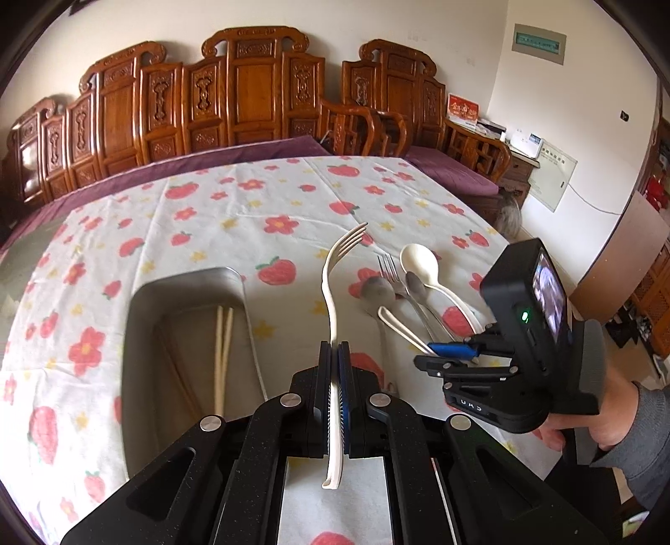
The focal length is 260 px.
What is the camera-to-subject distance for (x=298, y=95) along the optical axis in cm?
100.6

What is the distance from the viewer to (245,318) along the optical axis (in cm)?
26.2

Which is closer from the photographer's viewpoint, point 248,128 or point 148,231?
point 148,231

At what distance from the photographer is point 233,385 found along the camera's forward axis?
0.698ft

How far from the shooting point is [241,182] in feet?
1.627

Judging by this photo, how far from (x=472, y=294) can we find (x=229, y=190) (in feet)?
1.582

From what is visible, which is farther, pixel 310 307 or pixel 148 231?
pixel 148 231

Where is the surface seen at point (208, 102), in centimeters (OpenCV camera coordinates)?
(-58.8, -85.2, 86.7)

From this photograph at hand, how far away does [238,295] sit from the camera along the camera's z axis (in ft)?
0.845

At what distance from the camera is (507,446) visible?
0.183 meters

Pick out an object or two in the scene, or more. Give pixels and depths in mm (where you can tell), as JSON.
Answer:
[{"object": "steel tray", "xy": [143, 302], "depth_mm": 210}, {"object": "cream plastic fork", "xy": [332, 316]}]

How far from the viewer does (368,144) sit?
2.478ft

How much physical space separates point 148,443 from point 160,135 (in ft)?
4.208

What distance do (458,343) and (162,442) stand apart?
293 mm

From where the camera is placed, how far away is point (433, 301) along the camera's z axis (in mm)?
317

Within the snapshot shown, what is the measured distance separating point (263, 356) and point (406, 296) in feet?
0.604

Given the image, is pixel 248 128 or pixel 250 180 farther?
pixel 248 128

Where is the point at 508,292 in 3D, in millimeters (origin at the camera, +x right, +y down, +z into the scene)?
(93, 4, 114)
